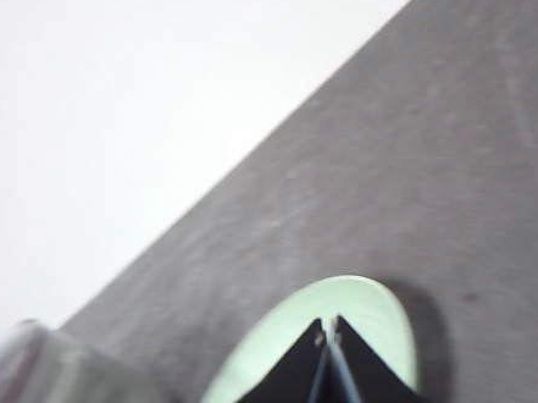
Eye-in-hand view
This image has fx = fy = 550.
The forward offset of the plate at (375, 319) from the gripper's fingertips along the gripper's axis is 179 mm.
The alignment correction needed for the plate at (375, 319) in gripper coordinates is 29 mm right and 104 mm down.
